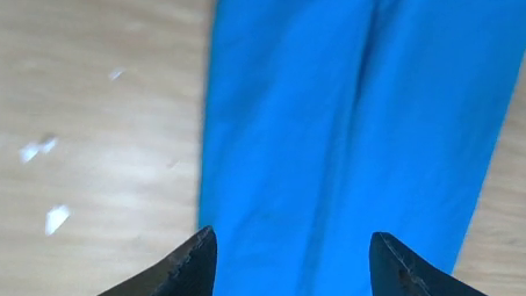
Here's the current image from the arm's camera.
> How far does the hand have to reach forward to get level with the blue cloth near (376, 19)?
Roughly 16.3 centimeters.
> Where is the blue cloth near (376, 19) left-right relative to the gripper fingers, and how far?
4.6 centimeters right.
